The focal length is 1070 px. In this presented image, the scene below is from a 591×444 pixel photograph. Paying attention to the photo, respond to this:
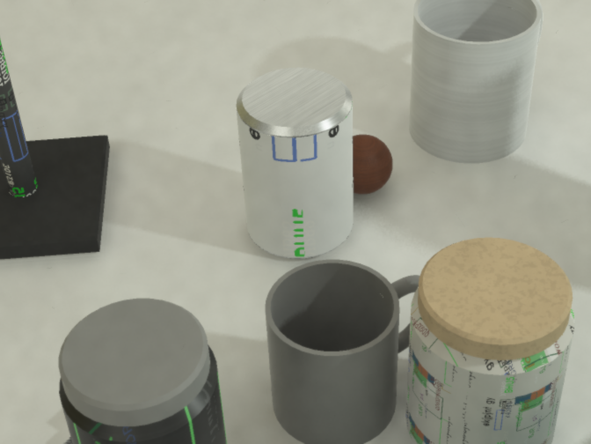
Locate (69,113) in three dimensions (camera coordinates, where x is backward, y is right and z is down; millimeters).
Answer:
(-867, -184, -88)

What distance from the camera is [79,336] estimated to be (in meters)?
0.498

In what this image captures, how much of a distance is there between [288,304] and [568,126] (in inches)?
12.75

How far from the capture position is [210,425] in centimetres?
50.2

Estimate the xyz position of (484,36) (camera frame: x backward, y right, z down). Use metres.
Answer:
(-0.823, 0.144, -0.141)

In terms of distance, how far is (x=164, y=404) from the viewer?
471 millimetres

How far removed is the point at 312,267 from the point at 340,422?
0.287 feet

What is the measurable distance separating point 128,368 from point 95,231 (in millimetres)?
266

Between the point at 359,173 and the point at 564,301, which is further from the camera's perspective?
the point at 359,173

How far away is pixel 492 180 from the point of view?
0.782 metres

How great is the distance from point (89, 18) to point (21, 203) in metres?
0.280

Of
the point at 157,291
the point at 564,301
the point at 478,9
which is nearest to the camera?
the point at 564,301

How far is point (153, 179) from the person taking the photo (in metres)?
0.798

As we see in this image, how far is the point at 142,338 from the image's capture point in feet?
1.627

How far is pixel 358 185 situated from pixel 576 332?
0.594 ft

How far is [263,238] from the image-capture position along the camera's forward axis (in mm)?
721

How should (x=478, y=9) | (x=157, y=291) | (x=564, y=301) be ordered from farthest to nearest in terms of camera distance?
1. (x=478, y=9)
2. (x=157, y=291)
3. (x=564, y=301)

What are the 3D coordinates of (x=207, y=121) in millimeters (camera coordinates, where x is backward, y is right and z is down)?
(-851, -70, -80)

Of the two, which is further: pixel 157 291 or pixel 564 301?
pixel 157 291

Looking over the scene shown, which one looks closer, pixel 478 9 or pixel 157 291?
pixel 157 291

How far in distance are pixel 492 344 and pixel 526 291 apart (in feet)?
0.129

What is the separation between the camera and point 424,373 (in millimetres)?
555

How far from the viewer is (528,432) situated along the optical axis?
1.837 feet
